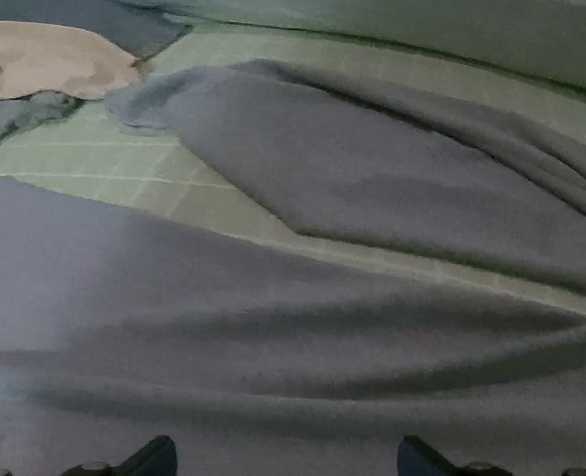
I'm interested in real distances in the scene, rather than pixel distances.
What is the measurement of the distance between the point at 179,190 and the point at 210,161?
3.7cm

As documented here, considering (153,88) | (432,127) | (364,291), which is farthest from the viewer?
(153,88)

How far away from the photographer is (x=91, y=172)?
37.0 cm

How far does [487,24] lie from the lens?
0.438 meters

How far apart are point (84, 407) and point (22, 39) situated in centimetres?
46.0

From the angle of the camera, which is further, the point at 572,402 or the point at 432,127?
the point at 432,127

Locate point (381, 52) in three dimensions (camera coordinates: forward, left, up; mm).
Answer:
(489, -100, 218)

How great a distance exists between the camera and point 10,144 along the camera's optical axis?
17.03 inches

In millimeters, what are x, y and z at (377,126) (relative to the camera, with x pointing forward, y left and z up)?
(382, -72, 98)

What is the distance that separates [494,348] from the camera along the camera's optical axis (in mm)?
230

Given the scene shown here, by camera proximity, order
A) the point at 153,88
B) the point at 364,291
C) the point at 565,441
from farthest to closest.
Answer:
the point at 153,88 → the point at 364,291 → the point at 565,441

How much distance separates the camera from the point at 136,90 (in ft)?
1.498

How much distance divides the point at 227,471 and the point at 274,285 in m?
0.113

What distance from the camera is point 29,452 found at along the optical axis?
0.201 meters

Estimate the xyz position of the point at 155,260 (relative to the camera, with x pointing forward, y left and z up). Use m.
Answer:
(0.291, 0.090, -0.013)

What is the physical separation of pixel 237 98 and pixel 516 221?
0.880 ft

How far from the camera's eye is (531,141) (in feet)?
1.218

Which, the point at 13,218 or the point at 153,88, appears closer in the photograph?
the point at 13,218

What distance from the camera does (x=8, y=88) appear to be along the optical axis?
45.0 centimetres

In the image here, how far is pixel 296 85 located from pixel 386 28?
0.516ft

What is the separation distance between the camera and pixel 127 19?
1.735 feet

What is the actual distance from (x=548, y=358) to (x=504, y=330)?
0.031 metres
